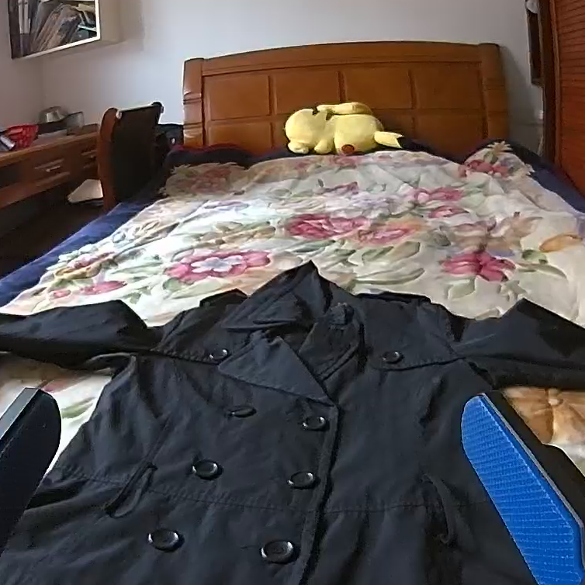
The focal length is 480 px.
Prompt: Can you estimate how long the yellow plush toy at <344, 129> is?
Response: About 0.356 m.

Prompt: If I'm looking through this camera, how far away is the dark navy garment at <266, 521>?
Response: About 0.335 m.

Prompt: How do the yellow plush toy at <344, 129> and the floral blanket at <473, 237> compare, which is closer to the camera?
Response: The floral blanket.

